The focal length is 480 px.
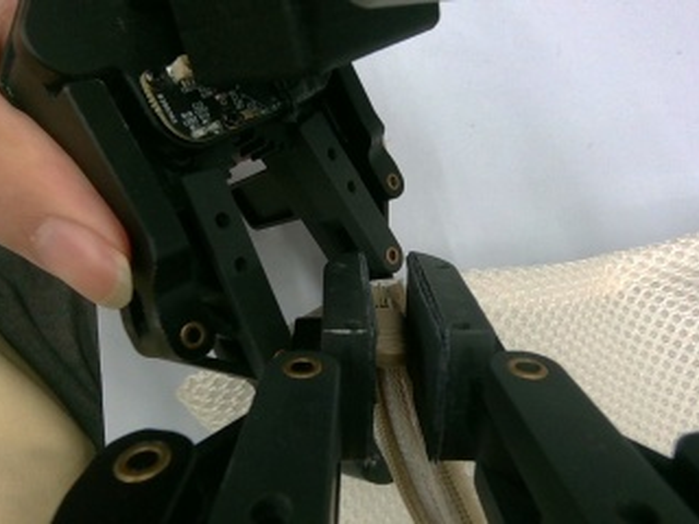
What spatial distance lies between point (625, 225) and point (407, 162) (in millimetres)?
88

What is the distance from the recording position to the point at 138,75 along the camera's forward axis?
82mm

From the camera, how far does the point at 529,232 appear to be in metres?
0.18

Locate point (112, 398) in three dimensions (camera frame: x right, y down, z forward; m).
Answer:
(-0.082, 0.047, 0.163)

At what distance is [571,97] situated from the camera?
0.20m

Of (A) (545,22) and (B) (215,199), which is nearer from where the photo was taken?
(B) (215,199)

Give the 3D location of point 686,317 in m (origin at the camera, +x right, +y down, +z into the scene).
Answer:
(0.107, 0.018, 0.150)

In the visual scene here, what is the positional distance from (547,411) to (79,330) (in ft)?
0.79

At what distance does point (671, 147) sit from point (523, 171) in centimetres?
6.4

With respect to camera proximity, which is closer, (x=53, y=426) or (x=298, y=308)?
(x=298, y=308)

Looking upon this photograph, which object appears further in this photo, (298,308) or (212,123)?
(298,308)

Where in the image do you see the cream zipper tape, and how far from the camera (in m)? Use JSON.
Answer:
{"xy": [396, 420], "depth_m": 0.112}

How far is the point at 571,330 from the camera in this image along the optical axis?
159 mm

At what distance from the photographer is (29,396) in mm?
219

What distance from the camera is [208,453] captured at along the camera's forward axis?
2.87 inches

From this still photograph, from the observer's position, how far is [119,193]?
77mm

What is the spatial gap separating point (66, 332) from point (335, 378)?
216mm

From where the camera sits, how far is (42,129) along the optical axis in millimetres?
81
